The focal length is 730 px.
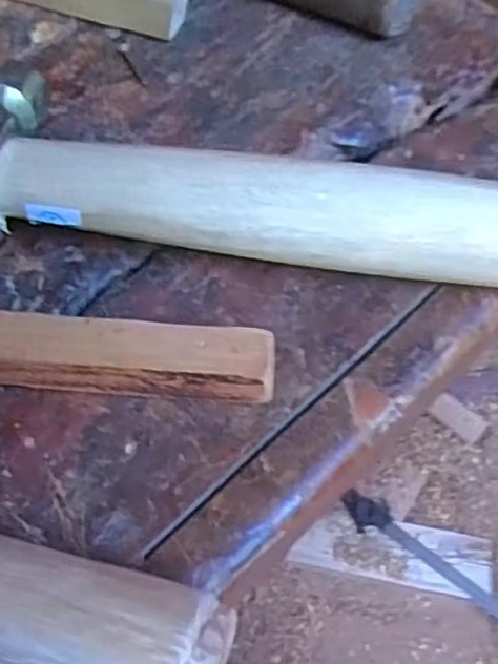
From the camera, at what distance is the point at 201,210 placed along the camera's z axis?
0.218 meters

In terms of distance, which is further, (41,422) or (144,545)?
(41,422)

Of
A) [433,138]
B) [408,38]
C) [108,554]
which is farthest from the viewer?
[408,38]

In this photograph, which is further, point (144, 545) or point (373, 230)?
point (373, 230)

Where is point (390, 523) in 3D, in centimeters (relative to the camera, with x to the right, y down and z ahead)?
(21.2, 28.9, 108.6)

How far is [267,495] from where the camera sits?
197 mm

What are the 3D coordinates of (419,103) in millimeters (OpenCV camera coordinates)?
(67, -89, 295)

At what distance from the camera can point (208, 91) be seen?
0.953ft

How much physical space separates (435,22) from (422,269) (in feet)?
0.482

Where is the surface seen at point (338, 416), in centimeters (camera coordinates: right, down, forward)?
(2.6, 2.5, 21.0)

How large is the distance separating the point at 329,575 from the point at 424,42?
2.998 feet

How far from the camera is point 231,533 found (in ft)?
0.630

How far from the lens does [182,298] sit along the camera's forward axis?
0.767 feet

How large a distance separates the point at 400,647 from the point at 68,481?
963 millimetres

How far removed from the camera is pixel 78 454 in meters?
0.204

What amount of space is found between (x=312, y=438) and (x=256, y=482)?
0.067 feet

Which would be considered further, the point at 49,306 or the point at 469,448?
the point at 469,448

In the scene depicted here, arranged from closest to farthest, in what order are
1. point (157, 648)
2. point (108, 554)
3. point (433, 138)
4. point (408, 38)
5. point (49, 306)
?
point (157, 648), point (108, 554), point (49, 306), point (433, 138), point (408, 38)

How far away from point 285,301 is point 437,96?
11.8 cm

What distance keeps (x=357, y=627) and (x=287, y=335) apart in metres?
0.931

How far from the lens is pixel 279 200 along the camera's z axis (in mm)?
218

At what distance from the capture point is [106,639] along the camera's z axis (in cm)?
15.6

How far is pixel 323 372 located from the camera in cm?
21.8
